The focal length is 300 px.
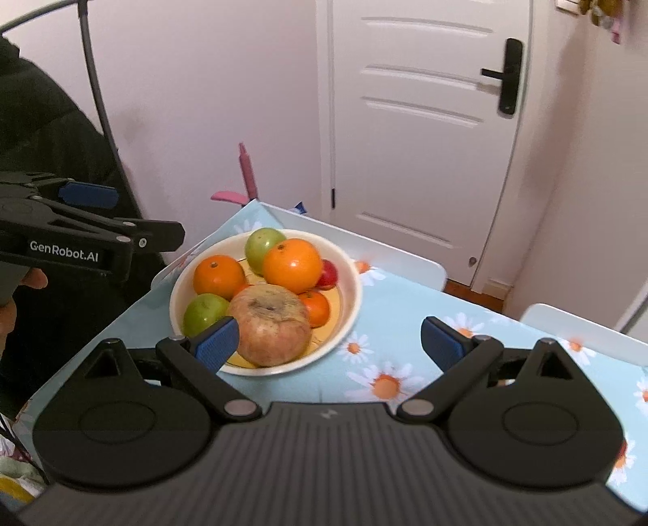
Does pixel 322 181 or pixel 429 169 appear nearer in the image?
pixel 429 169

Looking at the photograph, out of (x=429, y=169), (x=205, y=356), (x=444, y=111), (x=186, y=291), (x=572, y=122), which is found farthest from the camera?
(x=429, y=169)

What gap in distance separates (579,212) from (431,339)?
744 millimetres

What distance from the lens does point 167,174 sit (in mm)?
734

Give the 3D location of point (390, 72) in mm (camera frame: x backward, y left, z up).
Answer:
(-985, -238, 668)

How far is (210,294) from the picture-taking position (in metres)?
0.26

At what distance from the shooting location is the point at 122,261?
0.334 ft

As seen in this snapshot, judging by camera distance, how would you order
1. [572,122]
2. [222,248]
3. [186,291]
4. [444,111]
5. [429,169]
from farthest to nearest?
[429,169]
[444,111]
[572,122]
[222,248]
[186,291]

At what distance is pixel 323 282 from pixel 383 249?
81 millimetres

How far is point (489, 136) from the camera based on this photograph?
3.012ft

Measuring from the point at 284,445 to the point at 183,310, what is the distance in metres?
0.28

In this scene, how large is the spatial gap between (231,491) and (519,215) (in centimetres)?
125.2

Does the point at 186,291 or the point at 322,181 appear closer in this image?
the point at 186,291

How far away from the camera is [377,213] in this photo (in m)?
1.40

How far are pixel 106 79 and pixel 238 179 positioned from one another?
0.58 metres

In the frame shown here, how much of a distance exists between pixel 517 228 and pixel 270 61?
1124 millimetres

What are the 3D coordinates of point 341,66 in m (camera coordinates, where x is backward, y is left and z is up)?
(-1.066, -0.057, 0.742)

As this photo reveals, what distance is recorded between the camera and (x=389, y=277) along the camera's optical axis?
35.0 cm

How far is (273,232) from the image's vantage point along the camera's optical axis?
0.33m

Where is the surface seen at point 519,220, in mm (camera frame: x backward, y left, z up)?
(-1019, -761, 111)

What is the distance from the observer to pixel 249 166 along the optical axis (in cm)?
53.5

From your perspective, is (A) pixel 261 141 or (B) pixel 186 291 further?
(A) pixel 261 141

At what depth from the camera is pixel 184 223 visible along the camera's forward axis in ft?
2.77
